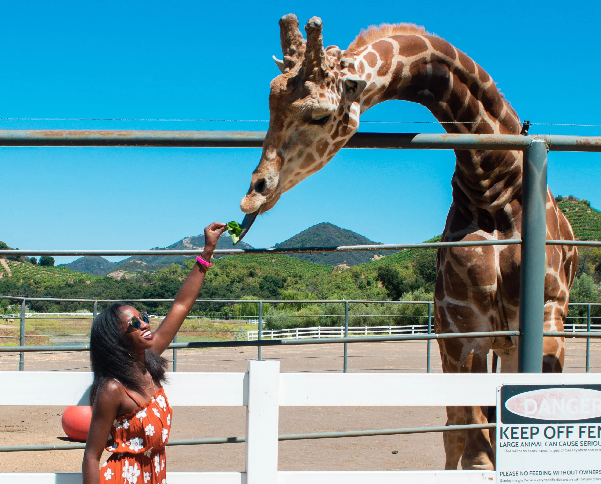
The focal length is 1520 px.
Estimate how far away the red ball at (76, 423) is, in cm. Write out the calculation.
Endpoints: (78, 405), (78, 441)
Real size ≈ 15.8 cm
Size in the image = 441 − 405 = 36 px
Distance = focal length × real size ÷ size in the image = 1520 × 15.8 ÷ 36 = 667.1 cm
